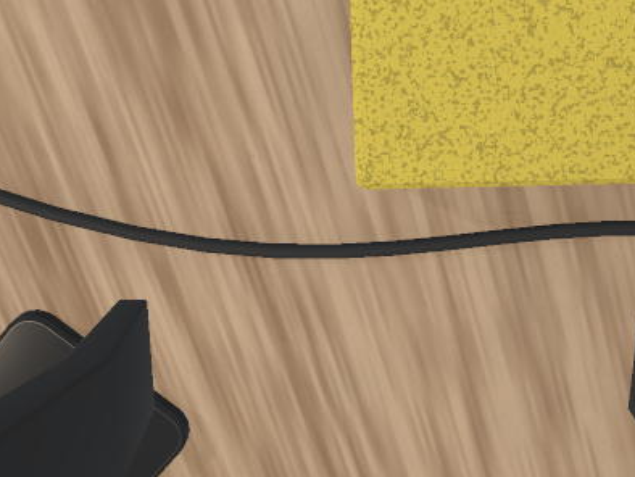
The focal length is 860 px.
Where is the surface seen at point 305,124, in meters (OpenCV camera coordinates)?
(-0.004, -0.036, 0.275)

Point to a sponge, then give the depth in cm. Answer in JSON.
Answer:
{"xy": [527, 68], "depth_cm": 23.9}

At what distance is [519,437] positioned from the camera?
0.30m

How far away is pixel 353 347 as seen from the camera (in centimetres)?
29.5

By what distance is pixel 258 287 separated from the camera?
0.29 metres

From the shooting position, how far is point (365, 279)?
288mm

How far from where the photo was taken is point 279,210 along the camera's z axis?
0.28 meters

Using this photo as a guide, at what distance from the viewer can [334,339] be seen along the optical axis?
295 mm

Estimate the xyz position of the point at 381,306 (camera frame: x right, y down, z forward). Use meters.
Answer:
(0.022, 0.023, 0.290)

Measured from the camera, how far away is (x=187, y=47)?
0.27 metres

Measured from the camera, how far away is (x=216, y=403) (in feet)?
1.00
